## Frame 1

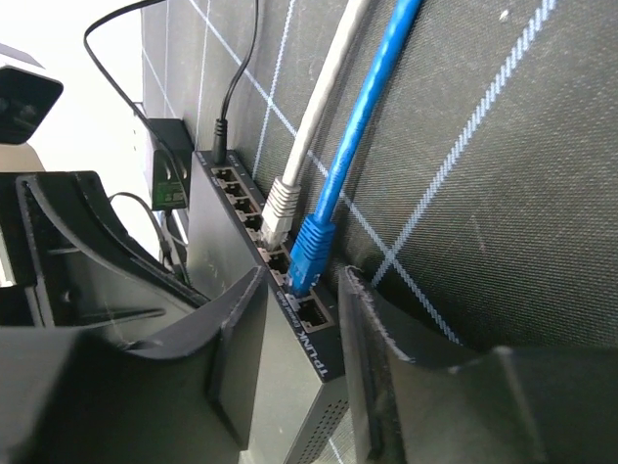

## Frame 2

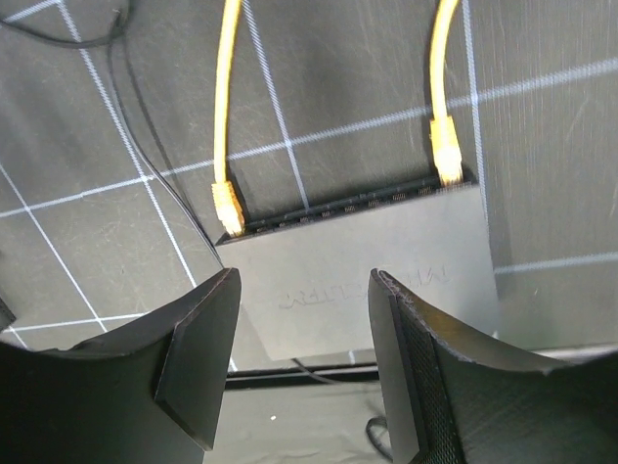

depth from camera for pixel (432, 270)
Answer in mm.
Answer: 220 mm
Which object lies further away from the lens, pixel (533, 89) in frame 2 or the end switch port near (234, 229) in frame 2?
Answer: The end switch port near (234, 229) in frame 2
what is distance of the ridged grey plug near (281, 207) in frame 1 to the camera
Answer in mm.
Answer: 161 mm
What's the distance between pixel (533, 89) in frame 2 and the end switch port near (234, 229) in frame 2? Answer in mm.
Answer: 182 mm
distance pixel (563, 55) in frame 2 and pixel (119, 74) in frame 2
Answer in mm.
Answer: 239 mm
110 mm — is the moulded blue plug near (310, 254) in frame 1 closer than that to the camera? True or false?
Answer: False
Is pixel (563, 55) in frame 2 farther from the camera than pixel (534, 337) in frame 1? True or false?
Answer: True
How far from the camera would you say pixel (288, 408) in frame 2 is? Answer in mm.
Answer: 336 mm
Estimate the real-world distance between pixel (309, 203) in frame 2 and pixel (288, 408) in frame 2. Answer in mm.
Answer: 198 mm
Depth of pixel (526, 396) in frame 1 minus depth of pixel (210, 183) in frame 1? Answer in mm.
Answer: -176 mm
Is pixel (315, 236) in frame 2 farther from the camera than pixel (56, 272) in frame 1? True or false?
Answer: True
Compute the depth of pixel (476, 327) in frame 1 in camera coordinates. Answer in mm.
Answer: 105 mm
